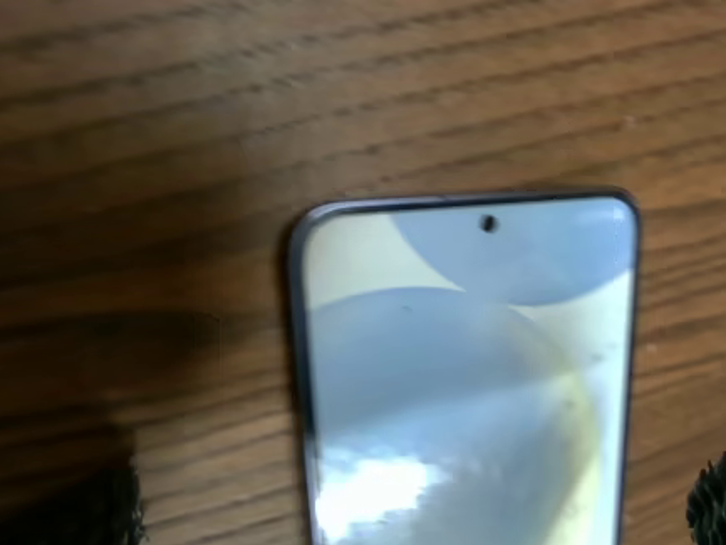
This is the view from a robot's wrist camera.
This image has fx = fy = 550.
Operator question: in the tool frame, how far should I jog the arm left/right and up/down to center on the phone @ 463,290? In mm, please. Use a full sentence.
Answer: Aligning the claw with the phone @ 463,290 in the tool frame takes 13 mm to the right and 28 mm up.
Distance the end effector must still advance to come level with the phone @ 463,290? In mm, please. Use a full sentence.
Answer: For the fingertips to be even with the phone @ 463,290, the arm must advance 24 mm.
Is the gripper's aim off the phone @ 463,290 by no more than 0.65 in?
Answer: No
